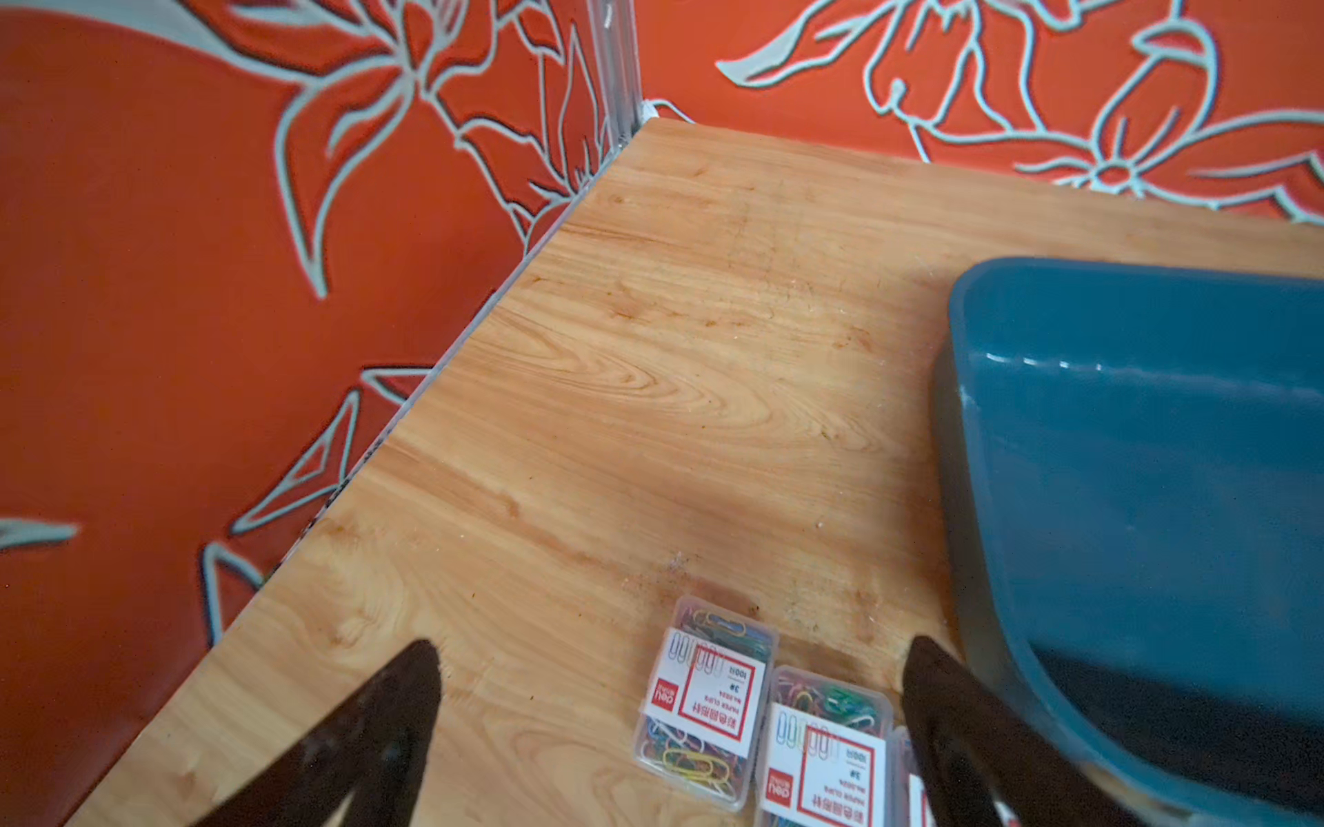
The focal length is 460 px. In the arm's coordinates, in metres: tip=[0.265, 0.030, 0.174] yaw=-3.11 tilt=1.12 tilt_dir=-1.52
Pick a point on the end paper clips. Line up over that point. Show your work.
End paper clips: pixel (705, 699)
Spot straight below the gripper: (683, 720)
Error right in the image ~ 0.009 m
Error up in the image ~ 0.008 m
Image right, in the arm's axes = (cos(yaw), sin(yaw)) = (cos(-3.11), sin(-3.11)) = (-1.000, -0.032)
Image up, in the arm's axes = (-sin(yaw), cos(yaw)) = (0.032, -1.000)
Move = error right * image right + error up * image up = 0.009 * (-1.000, -0.032) + 0.008 * (0.032, -1.000) = (-0.009, -0.008) m
Goal = tip + move = (0.265, 0.030) + (-0.009, -0.008) = (0.256, 0.022) m
Length of the move = sqrt((-0.009)**2 + (-0.008)**2) = 0.012 m
Lined up before the move (within 0.02 m)? 0.012 < 0.02, so yes
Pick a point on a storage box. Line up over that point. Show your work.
Storage box: pixel (1146, 464)
Spot straight below the gripper: (683, 720)
Error right in the image ~ 0.275 m
Error up in the image ~ 0.118 m
Image right, in the arm's axes = (cos(yaw), sin(yaw)) = (cos(-3.11), sin(-3.11)) = (-1.000, -0.032)
Image up, in the arm's axes = (-sin(yaw), cos(yaw)) = (0.032, -1.000)
Move = error right * image right + error up * image up = 0.275 * (-1.000, -0.032) + 0.118 * (0.032, -1.000) = (-0.271, -0.127) m
Goal = tip + move = (0.265, 0.030) + (-0.271, -0.127) = (-0.006, -0.097) m
Length of the move = sqrt((-0.271)**2 + (-0.127)**2) = 0.299 m
Lined up before the move (within 0.02 m)? 0.299 >= 0.02, so no
